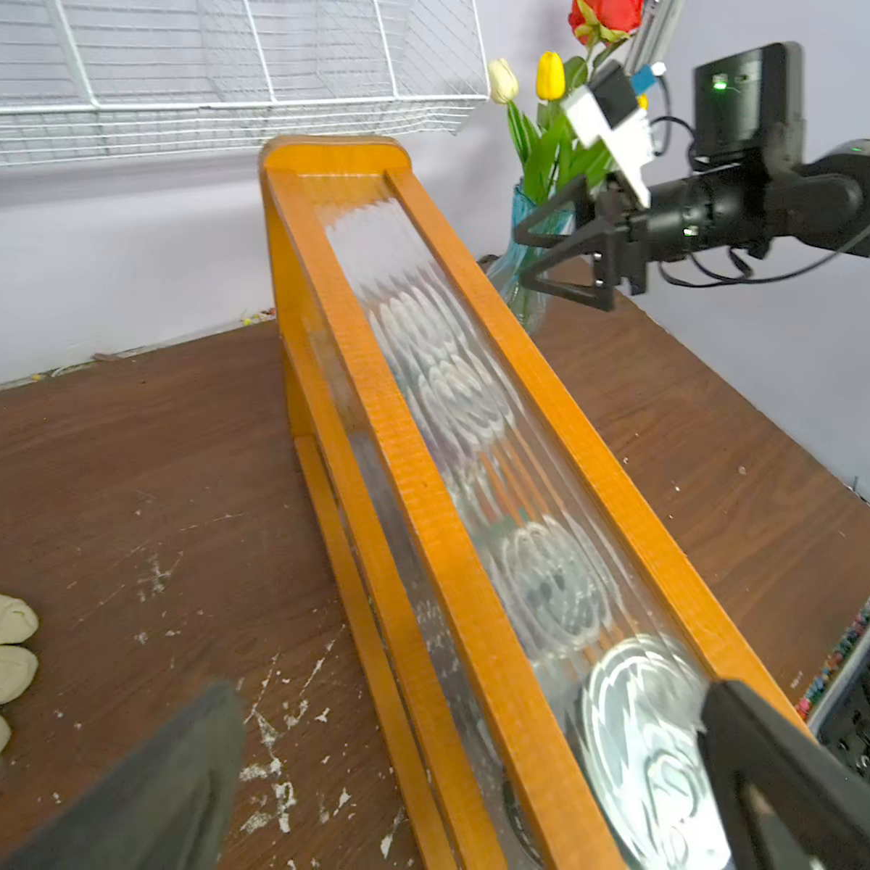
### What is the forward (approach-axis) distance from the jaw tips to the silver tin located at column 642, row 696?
5.9 cm

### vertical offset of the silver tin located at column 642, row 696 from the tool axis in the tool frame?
7.9 cm down

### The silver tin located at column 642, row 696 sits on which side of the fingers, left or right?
right

